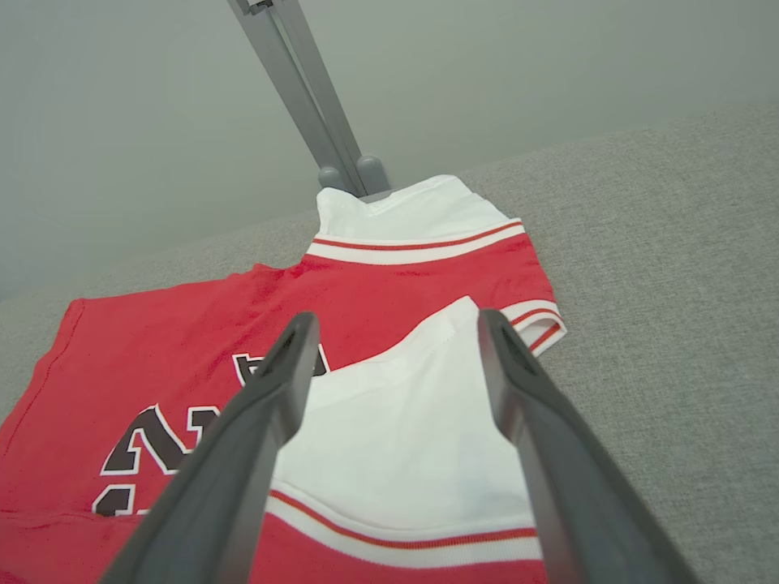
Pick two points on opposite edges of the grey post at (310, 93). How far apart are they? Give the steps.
True size ≈ 7.6 cm
Edges: (286, 106), (332, 83)
Apparent size = √((332 - 286)² + (106 - 83)²) = 51 px
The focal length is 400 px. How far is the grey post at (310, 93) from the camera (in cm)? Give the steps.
Depth = focal length × true size / apparent size = 400 × 7.6 / 51 = 59.6 cm
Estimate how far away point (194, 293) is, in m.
0.34
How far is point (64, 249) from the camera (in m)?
0.82
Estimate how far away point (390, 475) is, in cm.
19.1
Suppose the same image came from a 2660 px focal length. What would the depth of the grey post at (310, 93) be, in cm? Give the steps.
Depth = focal length × true size / apparent size = 2660 × 7.6 / 51 = 396.4 cm
